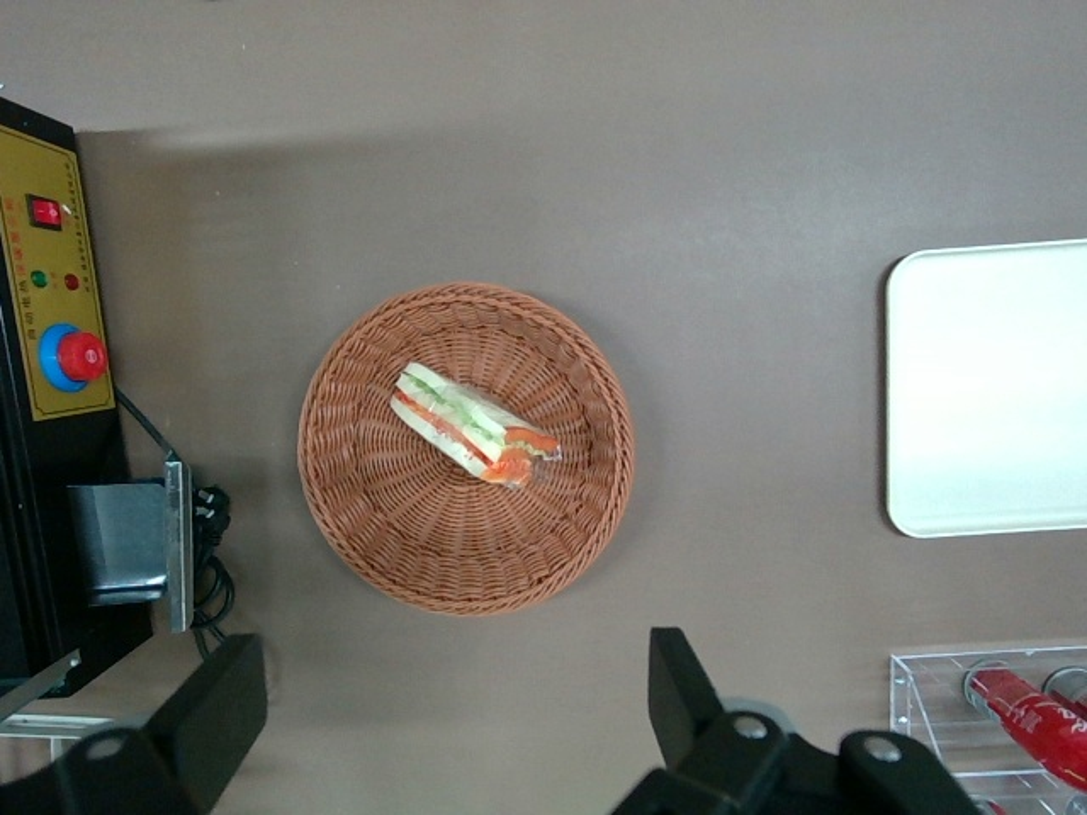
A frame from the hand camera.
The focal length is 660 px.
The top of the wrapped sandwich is 0.130 meters above the table.
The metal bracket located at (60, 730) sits 0.661 meters from the camera.
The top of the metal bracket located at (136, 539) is 0.085 meters above the table.
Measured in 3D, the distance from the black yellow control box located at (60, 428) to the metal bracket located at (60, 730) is 0.340 meters.
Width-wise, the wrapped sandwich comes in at 0.056 meters.
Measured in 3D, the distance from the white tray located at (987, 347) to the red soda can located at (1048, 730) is 0.327 meters.
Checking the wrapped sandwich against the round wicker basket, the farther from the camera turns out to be the round wicker basket.
